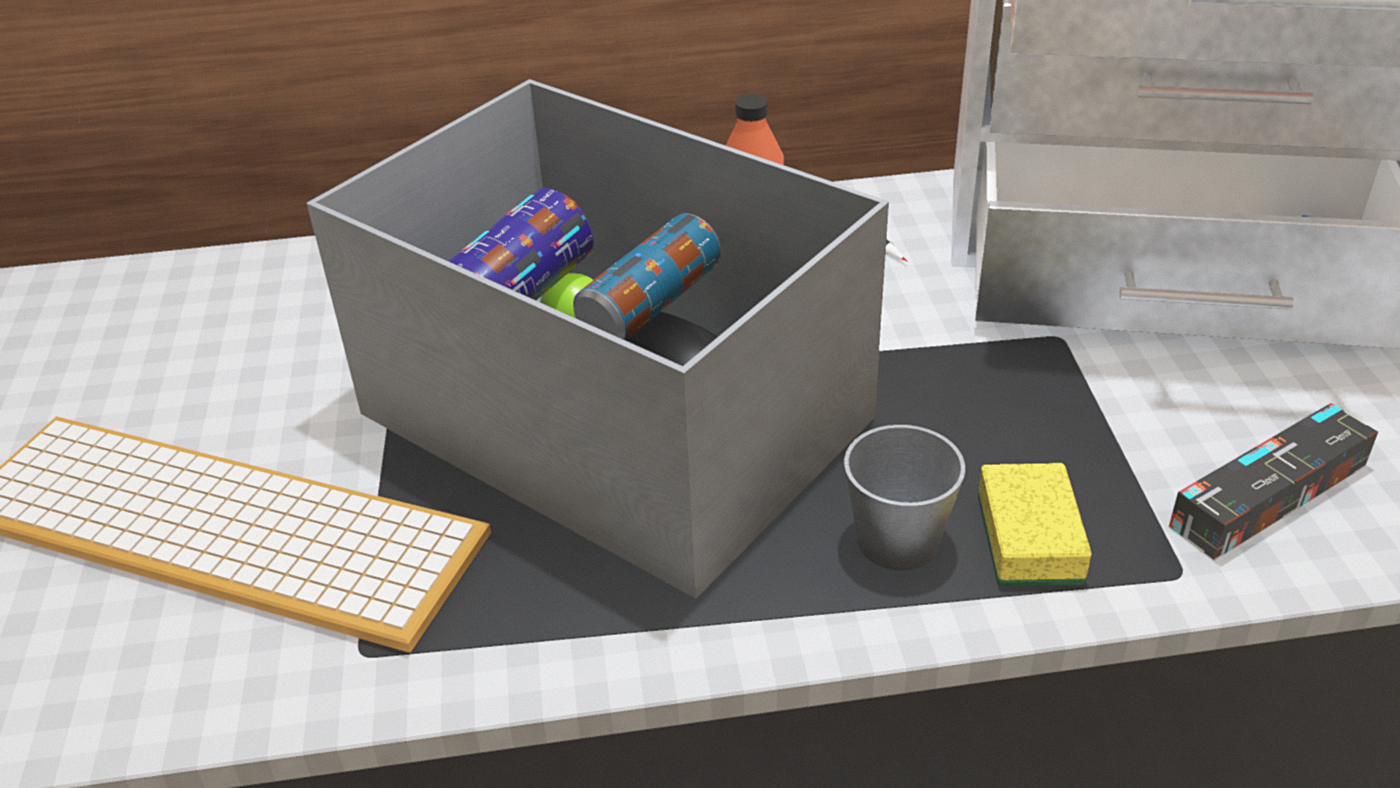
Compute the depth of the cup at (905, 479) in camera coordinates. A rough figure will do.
around 1055 mm
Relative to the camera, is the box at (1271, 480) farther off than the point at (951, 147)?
no
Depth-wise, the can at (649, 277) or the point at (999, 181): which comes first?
the can at (649, 277)
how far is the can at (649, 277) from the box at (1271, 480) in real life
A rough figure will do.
around 511 mm
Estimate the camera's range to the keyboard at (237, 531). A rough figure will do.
around 1061 mm
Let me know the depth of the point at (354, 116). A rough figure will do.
around 1515 mm
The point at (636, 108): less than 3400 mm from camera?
yes
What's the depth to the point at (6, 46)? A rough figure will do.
around 1409 mm
